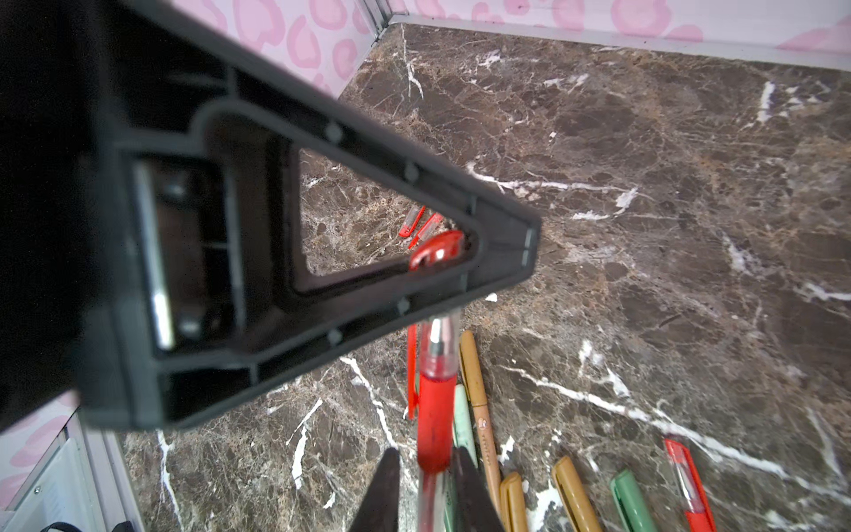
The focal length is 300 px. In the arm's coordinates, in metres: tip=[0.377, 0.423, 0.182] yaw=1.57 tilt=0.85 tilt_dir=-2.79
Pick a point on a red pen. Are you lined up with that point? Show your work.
Red pen: at (698, 514)
Spot straight below the gripper: (423, 437)
Gap right in the picture ≈ 0.116 m
Gap up in the picture ≈ -0.056 m
Picture right, in the arm's axes = (cos(yaw), sin(yaw)) = (cos(1.57), sin(1.57)) = (0.001, 1.000)
Picture up, in the arm's axes = (-sin(yaw), cos(yaw)) = (-1.000, 0.001)
Move = gap right × picture right + gap up × picture up = 0.116 × (0.001, 1.000) + (-0.056) × (-1.000, 0.001) = (0.056, 0.116) m
New position = tip + move = (0.377, 0.423) + (0.056, 0.116) = (0.433, 0.539) m
Distance to move = √(0.056² + 0.116²) = 0.129 m
Lined up (within 0.02 m)? 0.129 ≥ 0.02, so no
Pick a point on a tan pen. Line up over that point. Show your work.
Tan pen: at (471, 370)
Spot straight below the gripper: (423, 437)
Gap right in the picture ≈ -0.021 m, after correcting for the viewing angle (in raw pixels, the point is right of the landing spot)
Gap up in the picture ≈ 0.021 m
Picture right, in the arm's axes = (cos(yaw), sin(yaw)) = (cos(1.57), sin(1.57)) = (0.001, 1.000)
Picture up, in the arm's axes = (-sin(yaw), cos(yaw)) = (-1.000, 0.001)
Move = gap right × picture right + gap up × picture up = -0.021 × (0.001, 1.000) + 0.021 × (-1.000, 0.001) = (-0.021, -0.021) m
New position = tip + move = (0.377, 0.423) + (-0.021, -0.021) = (0.356, 0.402) m
Distance to move = √((-0.021)² + (-0.021)²) = 0.030 m
Lined up before the move (within 0.02 m)? 0.030 ≥ 0.02, so no
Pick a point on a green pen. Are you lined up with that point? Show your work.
Green pen: at (634, 510)
Spot straight below the gripper: (423, 437)
Gap right in the picture ≈ 0.082 m
Gap up in the picture ≈ -0.058 m
Picture right, in the arm's axes = (cos(yaw), sin(yaw)) = (cos(1.57), sin(1.57)) = (0.001, 1.000)
Picture up, in the arm's axes = (-sin(yaw), cos(yaw)) = (-1.000, 0.001)
Move = gap right × picture right + gap up × picture up = 0.082 × (0.001, 1.000) + (-0.058) × (-1.000, 0.001) = (0.058, 0.082) m
New position = tip + move = (0.377, 0.423) + (0.058, 0.082) = (0.435, 0.505) m
Distance to move = √(0.058² + 0.082²) = 0.100 m
Lined up (within 0.02 m)? 0.100 ≥ 0.02, so no
